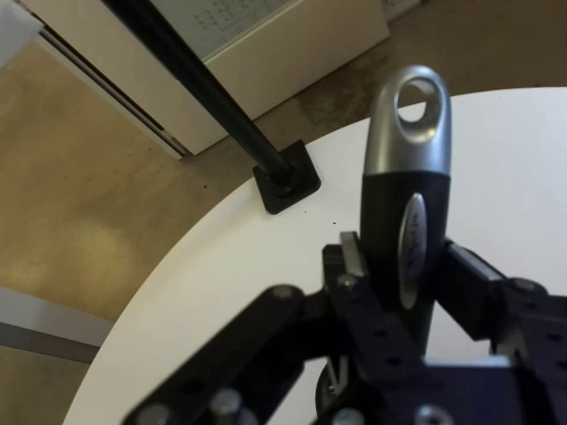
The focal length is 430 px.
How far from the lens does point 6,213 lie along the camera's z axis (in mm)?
2399

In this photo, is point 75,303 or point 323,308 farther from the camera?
point 75,303

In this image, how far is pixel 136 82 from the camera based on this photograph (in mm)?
1634

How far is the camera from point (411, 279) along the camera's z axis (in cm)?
13.9

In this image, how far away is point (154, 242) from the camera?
69.50 inches

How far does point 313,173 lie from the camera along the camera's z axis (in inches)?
21.15

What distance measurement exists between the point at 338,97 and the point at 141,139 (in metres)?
1.002

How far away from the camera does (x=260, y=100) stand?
1.784 m

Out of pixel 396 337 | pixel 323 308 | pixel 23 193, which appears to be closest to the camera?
pixel 396 337

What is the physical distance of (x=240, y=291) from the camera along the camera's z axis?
52.0cm

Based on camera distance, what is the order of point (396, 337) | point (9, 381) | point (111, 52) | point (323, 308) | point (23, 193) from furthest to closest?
point (23, 193) > point (9, 381) > point (111, 52) > point (323, 308) > point (396, 337)

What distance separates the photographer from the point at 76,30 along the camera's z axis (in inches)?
56.90

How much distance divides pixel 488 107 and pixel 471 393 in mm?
461

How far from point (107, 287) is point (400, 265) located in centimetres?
180.5

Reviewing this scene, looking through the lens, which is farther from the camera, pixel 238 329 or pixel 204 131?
pixel 204 131

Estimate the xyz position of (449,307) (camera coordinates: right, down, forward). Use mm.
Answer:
(57, 33, 146)

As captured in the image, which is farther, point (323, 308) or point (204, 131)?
point (204, 131)

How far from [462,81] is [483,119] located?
111.0cm

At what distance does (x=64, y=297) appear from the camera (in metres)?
1.859

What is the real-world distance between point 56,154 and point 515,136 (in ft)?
8.185

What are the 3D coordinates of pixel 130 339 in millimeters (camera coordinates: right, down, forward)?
(-194, 162, 568)

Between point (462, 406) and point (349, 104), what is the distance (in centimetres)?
165.5

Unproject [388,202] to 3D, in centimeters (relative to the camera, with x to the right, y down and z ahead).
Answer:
(3.4, -0.3, 13.7)
